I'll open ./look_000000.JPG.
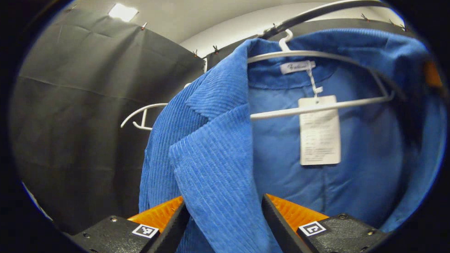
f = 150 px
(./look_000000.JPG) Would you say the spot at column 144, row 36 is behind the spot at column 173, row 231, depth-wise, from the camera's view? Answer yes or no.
yes

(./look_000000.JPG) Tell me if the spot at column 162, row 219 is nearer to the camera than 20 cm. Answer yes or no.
yes

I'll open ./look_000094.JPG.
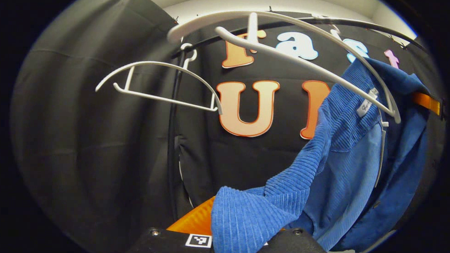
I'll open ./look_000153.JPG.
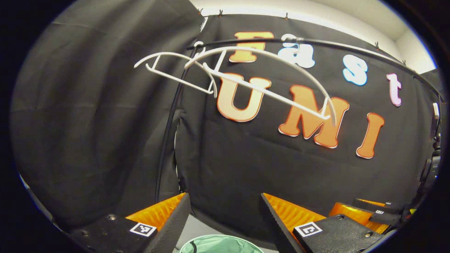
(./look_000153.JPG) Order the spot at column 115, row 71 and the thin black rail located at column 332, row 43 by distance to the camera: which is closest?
It's the thin black rail located at column 332, row 43.

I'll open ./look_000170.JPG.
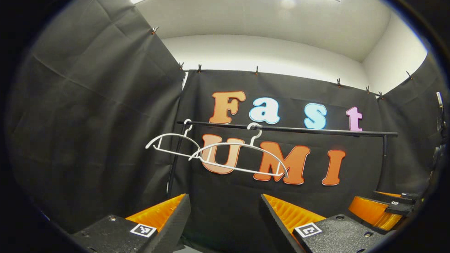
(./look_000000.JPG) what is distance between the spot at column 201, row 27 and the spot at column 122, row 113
Straight line: 241.0 cm.

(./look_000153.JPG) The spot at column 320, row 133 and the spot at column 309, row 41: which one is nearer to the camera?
Pretty sure it's the spot at column 309, row 41.

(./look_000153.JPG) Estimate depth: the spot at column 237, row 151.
Looks like 85.1 cm.

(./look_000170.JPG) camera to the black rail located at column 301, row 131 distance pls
Looks like 42.2 cm.

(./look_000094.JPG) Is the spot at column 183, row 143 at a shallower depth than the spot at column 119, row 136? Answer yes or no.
no

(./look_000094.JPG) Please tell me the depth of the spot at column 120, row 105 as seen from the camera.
That's 48.1 cm.

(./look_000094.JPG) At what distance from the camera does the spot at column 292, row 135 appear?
Depth: 61.1 cm.

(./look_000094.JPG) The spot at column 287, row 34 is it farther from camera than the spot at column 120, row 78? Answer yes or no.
yes

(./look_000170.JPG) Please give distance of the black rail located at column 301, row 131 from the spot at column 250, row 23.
Just about 225.4 cm.

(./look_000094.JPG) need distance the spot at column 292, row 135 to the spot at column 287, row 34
Approximately 63.0 cm.

